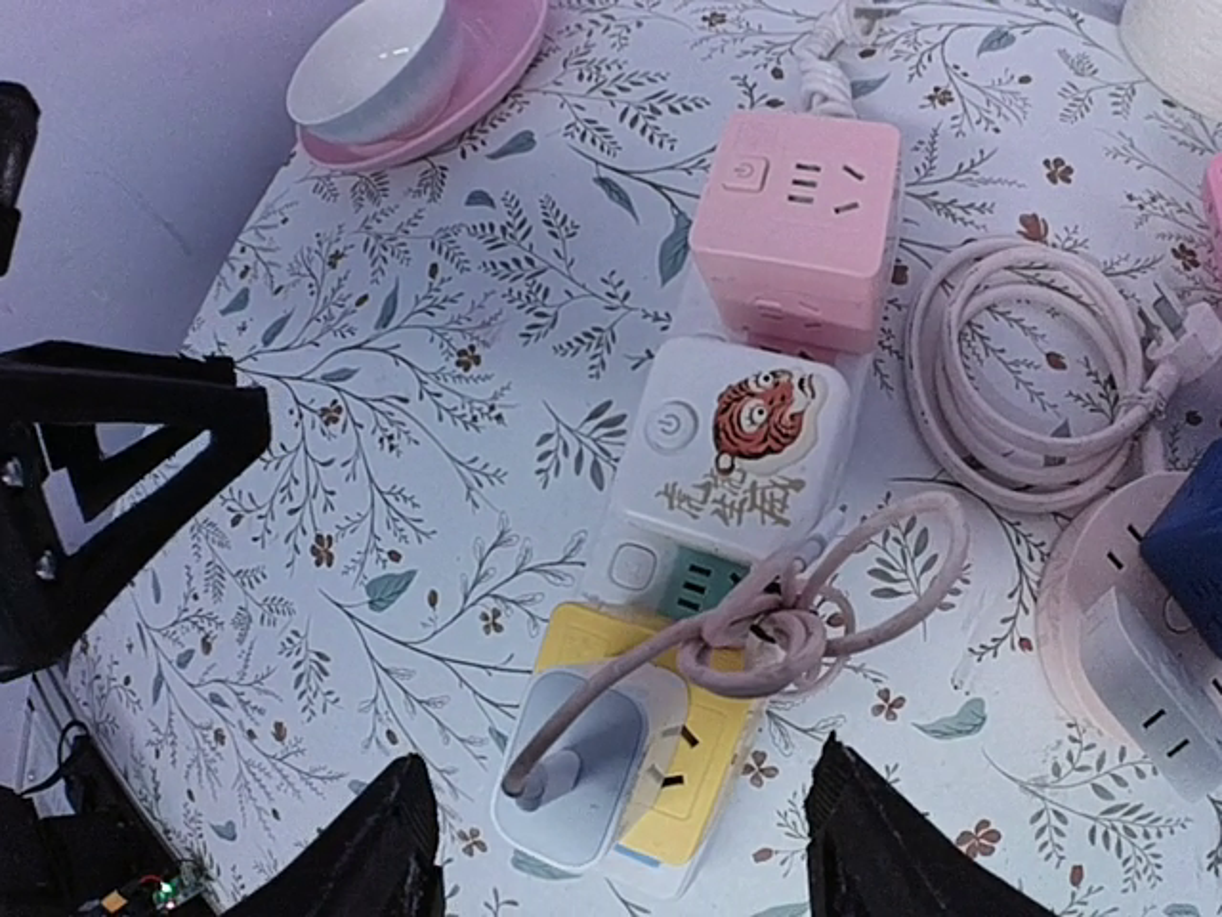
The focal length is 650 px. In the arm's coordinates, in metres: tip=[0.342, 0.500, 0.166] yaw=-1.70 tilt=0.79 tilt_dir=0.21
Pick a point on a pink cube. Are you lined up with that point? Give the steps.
Pink cube: pixel (799, 205)
Where the gripper would land, going straight down: (706, 733)
Error right in the image ≈ 0.040 m
Error up in the image ≈ 0.145 m
Image right, in the arm's axes = (cos(yaw), sin(yaw)) = (cos(-1.70), sin(-1.70)) = (-0.129, -0.992)
Image up, in the arm's axes = (-sin(yaw), cos(yaw)) = (0.992, -0.129)
Move = error right · image right + error up · image up = 0.040 · (-0.129, -0.992) + 0.145 · (0.992, -0.129) = (0.139, -0.058) m
Target = tip + move = (0.342, 0.500) + (0.139, -0.058) = (0.481, 0.442) m
Distance to move = √(0.139² + (-0.058)²) = 0.151 m
Lined up (within 0.02 m)? 0.151 ≥ 0.02, so no
